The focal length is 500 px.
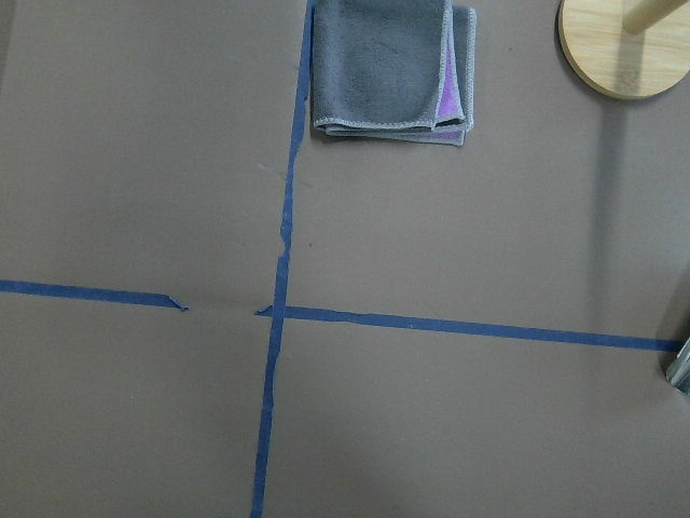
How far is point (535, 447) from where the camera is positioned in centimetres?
42.5

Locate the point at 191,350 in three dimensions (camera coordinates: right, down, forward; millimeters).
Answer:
(-126, 76, 407)

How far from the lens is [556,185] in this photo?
43.2cm

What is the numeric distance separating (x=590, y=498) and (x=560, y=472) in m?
0.036

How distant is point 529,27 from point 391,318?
280 mm

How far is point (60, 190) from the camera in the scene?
15.83 inches

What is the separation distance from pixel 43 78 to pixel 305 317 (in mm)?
288

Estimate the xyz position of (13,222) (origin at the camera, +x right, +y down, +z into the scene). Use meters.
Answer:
(-0.267, -0.028, 0.399)

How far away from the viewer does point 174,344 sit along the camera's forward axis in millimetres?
406

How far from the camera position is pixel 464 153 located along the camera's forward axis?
0.427 m

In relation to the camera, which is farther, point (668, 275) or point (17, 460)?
point (668, 275)

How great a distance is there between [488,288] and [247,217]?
0.697 feet

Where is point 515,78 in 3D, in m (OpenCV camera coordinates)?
(0.147, -0.155, 0.431)

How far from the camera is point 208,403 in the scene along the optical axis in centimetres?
40.6

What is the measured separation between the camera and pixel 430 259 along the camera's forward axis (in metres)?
0.423

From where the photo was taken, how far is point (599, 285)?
1.419 ft

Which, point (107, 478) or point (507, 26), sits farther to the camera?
point (507, 26)

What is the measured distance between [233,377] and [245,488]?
0.091 metres

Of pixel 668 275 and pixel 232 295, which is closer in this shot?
pixel 232 295

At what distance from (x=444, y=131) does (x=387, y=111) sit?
0.050 m

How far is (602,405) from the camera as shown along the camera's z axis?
1.411 feet
